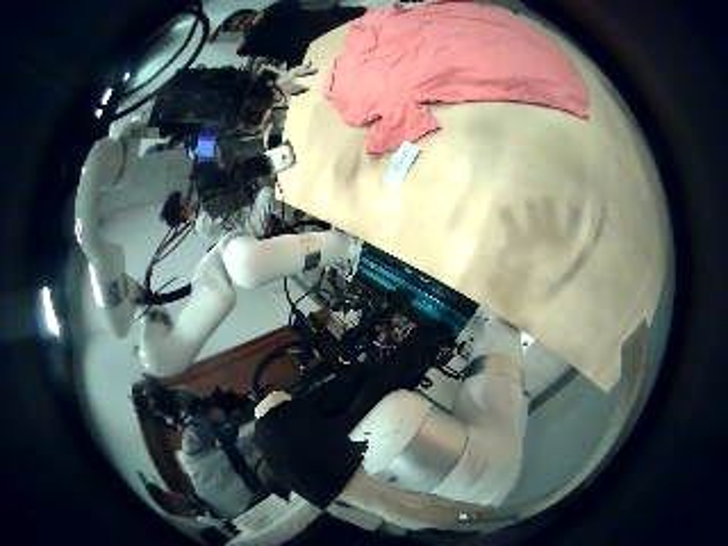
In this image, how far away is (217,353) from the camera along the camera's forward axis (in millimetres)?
1172

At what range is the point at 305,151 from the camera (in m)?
0.485

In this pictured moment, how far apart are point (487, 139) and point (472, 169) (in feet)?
0.198

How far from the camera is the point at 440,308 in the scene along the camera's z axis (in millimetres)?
366

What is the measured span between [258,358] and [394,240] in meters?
1.676

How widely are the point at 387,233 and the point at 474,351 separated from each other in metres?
0.281

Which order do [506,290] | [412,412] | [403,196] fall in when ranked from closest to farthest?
[412,412] < [506,290] < [403,196]

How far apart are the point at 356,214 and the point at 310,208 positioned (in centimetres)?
20.3

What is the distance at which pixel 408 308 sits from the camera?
1.391ft

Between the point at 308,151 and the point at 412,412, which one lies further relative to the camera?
the point at 308,151

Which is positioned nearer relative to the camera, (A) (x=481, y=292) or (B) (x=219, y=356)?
(A) (x=481, y=292)

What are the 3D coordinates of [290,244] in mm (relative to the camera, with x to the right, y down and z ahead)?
(-151, -53, 365)

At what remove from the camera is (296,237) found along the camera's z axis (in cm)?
38.8

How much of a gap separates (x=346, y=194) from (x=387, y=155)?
14.2cm

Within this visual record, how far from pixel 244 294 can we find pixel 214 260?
1841 millimetres

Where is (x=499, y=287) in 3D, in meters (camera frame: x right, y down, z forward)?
(0.236, 0.033, 0.234)

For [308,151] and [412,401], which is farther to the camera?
[308,151]

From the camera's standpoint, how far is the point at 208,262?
28.6 cm

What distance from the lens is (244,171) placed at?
151mm

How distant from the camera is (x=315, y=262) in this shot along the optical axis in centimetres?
41.3

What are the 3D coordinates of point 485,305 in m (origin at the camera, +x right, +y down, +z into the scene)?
(0.225, 0.067, 0.255)

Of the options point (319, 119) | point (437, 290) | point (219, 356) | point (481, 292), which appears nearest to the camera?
point (481, 292)

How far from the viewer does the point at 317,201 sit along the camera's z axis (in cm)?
49.9
